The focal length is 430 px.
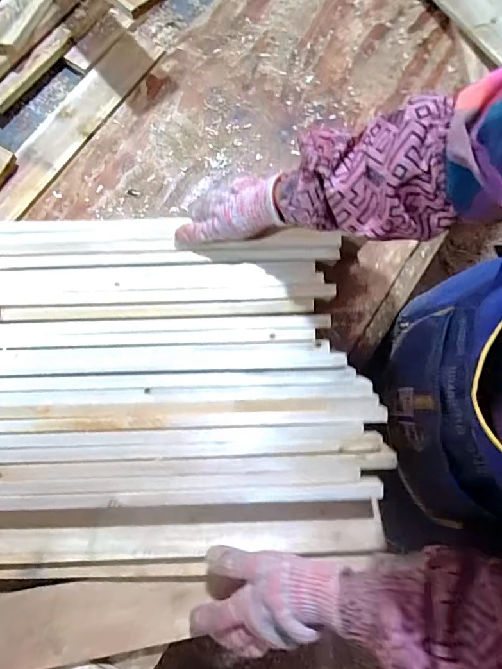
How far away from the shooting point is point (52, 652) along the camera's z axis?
475 mm

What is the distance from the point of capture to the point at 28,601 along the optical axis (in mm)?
483

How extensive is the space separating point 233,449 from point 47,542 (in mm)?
244

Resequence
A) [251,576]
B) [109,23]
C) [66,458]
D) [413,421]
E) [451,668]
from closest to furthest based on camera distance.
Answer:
[451,668]
[251,576]
[66,458]
[413,421]
[109,23]

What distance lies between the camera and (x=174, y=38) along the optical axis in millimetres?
704

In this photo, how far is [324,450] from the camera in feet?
1.64

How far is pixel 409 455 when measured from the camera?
541mm

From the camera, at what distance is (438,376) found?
0.49m

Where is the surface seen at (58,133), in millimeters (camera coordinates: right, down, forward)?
(-307, -318, 643)

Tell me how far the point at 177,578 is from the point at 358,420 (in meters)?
0.28

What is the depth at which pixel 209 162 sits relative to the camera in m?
0.65

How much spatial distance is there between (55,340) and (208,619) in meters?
0.36

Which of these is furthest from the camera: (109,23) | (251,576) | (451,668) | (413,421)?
(109,23)

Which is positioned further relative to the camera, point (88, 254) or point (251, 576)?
point (88, 254)

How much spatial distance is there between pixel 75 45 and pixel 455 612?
0.90m

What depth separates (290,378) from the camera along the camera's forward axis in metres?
0.51

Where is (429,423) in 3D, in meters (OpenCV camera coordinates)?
(0.196, 0.098, 0.500)

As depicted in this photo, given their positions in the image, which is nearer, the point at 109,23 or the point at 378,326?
the point at 378,326

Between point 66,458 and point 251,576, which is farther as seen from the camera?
point 66,458

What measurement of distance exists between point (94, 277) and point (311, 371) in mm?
291

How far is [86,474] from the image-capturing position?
1.566 feet

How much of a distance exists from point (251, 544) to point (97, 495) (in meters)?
0.19

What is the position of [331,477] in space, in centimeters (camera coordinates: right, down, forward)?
(8.7, 15.7, 49.1)
